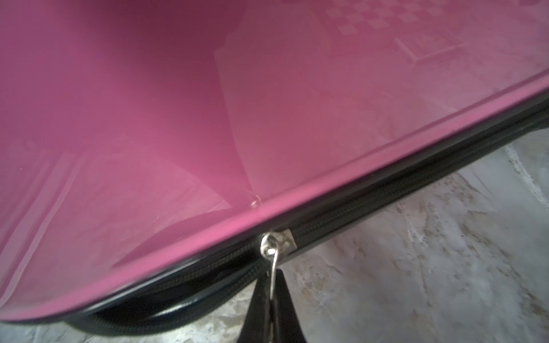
Question: distance camera the surface at (329,250)
Options: 189 millimeters | 336 millimeters | 106 millimeters | 598 millimeters
Answer: 189 millimeters

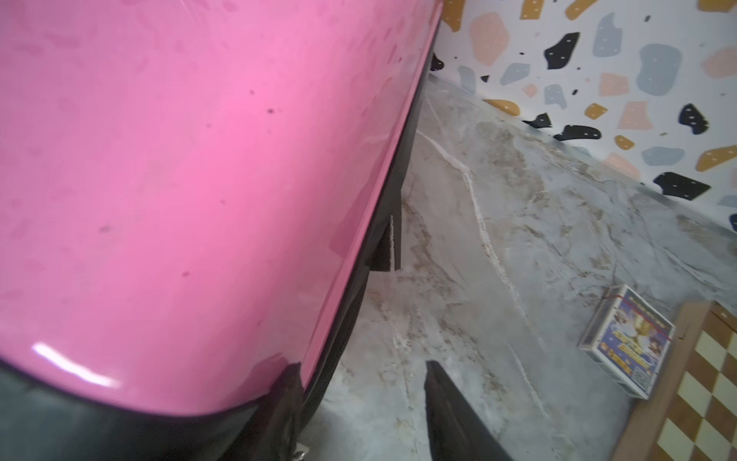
Question: distance camera the surface at (146,100)
Options: 30 millimeters | 63 millimeters | 286 millimeters | 134 millimeters
Answer: 63 millimeters

